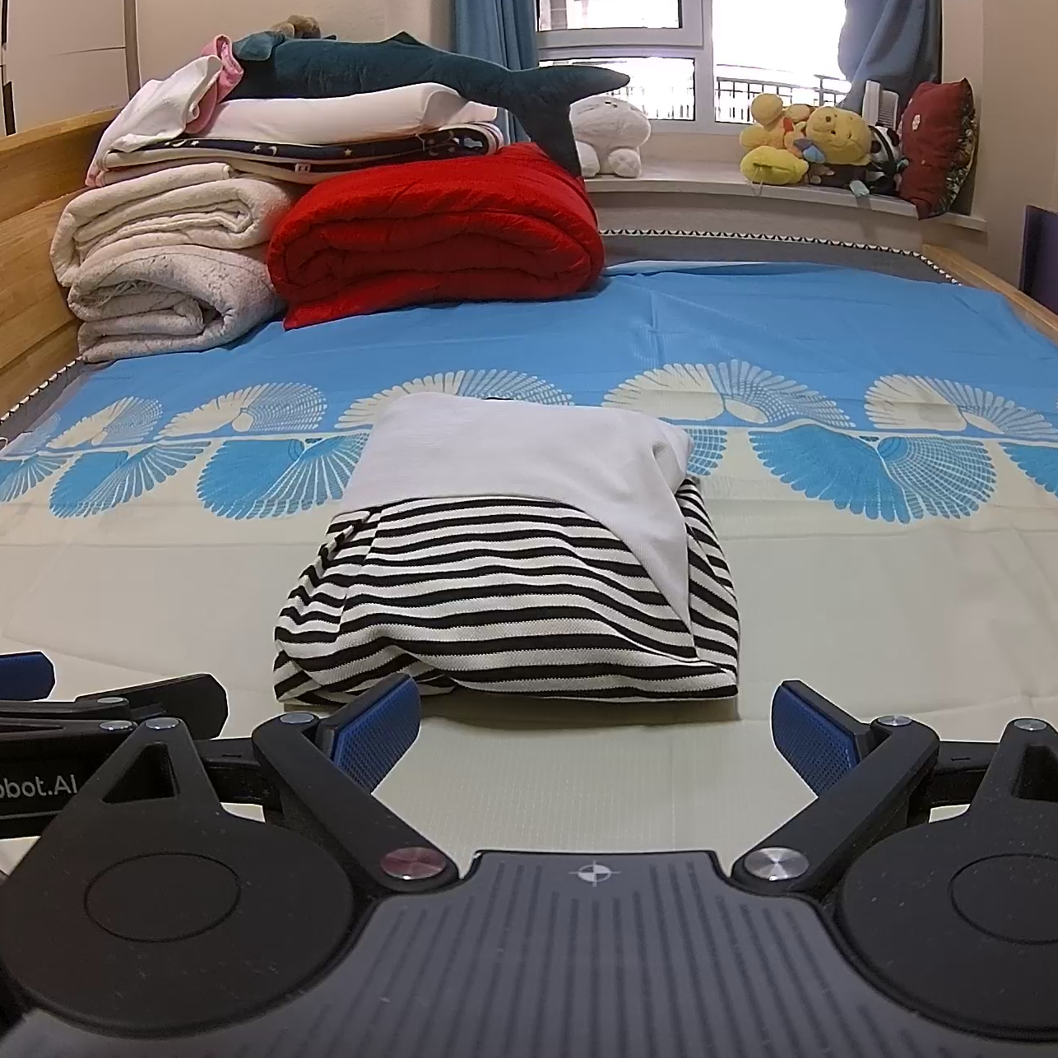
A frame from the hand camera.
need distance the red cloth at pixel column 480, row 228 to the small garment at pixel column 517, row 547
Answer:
71.6 cm
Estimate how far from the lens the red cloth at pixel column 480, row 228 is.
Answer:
85.5 cm
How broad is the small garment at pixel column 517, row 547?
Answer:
26.3 cm
